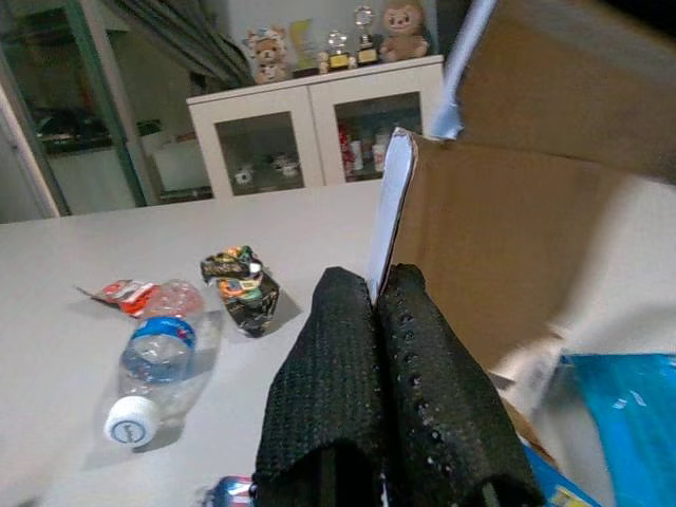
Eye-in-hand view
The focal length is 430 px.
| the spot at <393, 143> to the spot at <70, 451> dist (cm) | 31.7 |
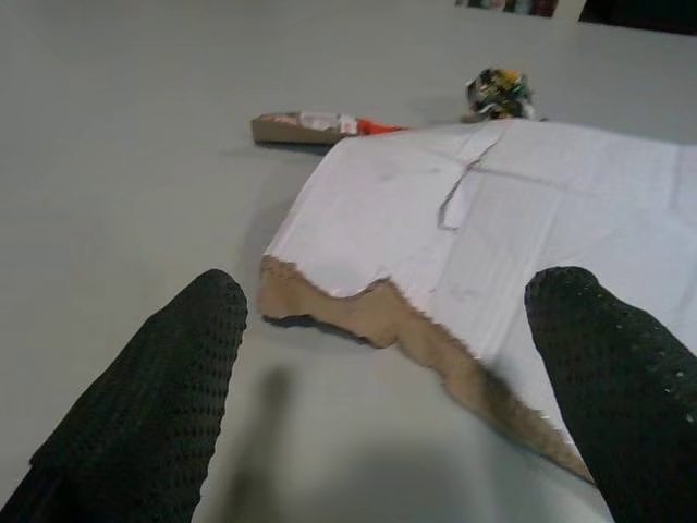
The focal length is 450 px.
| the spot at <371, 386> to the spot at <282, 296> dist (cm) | 5.3 |
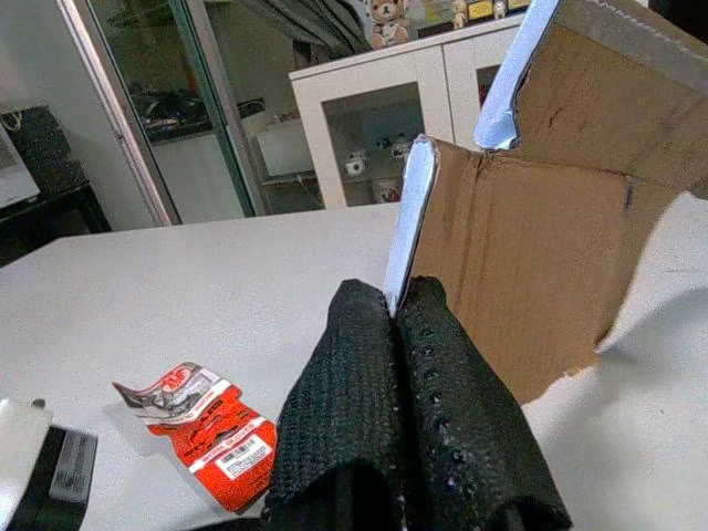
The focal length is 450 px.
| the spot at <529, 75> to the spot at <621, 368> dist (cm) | 21.1 |
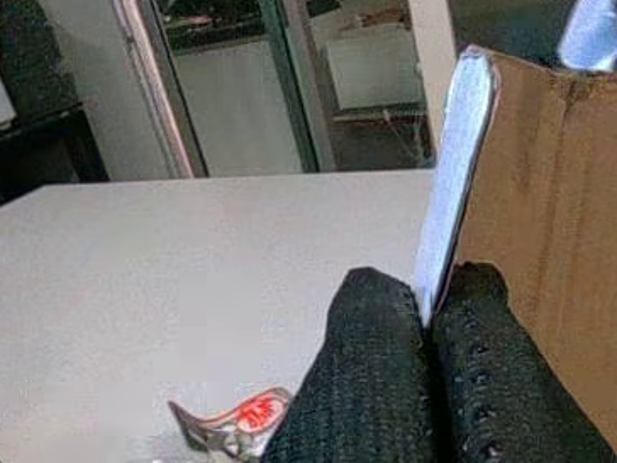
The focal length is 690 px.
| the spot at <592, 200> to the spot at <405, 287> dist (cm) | 6.1 |
